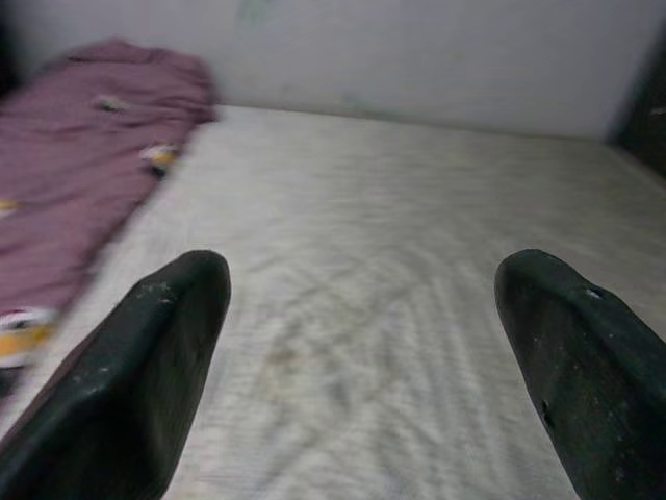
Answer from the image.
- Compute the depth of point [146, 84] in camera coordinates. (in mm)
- It's 1068 mm away.
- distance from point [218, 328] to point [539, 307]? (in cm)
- approx 7.0 cm
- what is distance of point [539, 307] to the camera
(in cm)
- It's 8.2 cm away.
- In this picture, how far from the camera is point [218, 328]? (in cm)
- 9.9 cm, roughly.
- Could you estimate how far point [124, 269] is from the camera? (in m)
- About 0.660 m.
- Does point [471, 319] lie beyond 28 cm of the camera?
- yep
